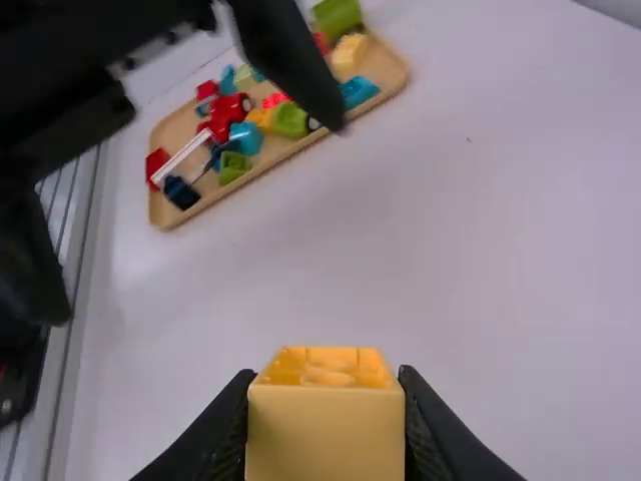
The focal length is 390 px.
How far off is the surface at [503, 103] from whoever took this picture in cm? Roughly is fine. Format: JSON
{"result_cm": 38}
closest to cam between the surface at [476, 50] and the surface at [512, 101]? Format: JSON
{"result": "surface at [512, 101]"}
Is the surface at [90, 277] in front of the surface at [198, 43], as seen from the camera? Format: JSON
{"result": true}
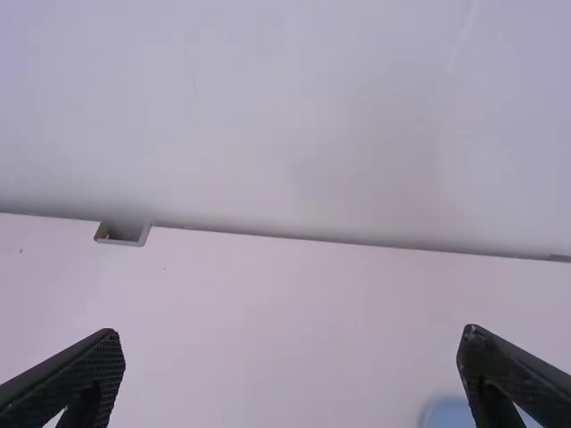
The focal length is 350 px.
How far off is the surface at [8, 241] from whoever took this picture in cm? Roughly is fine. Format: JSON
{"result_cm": 43}
